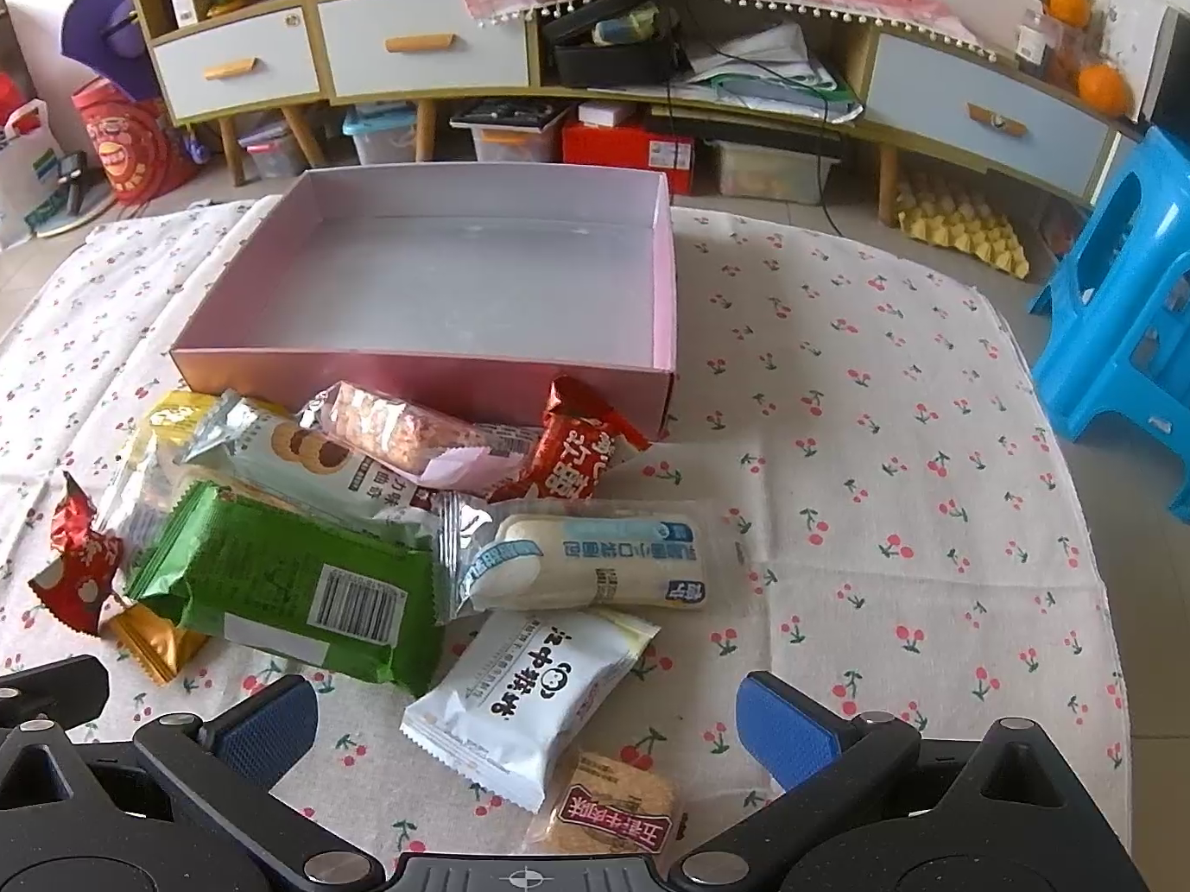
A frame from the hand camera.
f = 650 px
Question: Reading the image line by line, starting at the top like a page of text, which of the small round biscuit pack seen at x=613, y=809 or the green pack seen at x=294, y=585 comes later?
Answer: The small round biscuit pack.

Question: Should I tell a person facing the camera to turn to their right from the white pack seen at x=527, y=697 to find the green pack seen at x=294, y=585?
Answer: Yes.

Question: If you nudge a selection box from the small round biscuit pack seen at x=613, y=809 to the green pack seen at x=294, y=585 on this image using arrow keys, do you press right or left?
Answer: Left.

